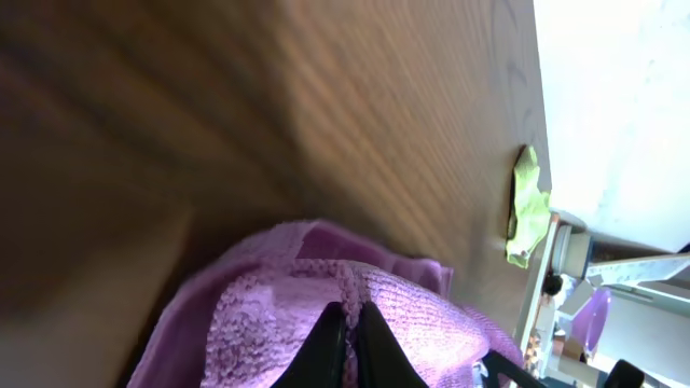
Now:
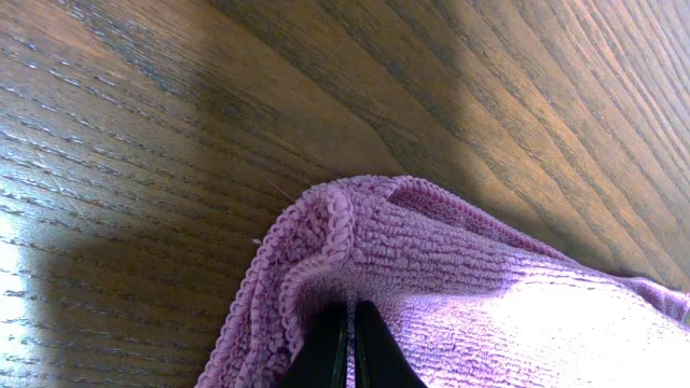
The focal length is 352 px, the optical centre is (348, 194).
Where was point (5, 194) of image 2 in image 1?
out of view
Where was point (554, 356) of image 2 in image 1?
hidden
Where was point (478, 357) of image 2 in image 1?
hidden
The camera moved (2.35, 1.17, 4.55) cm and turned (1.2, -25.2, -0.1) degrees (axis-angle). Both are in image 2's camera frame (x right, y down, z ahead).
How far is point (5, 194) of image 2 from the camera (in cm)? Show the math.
In image 1: out of view, so can't triangulate
Depth ≈ 6.1 cm
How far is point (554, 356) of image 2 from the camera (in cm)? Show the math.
In image 1: hidden, so can't triangulate
Depth ≈ 15.1 cm
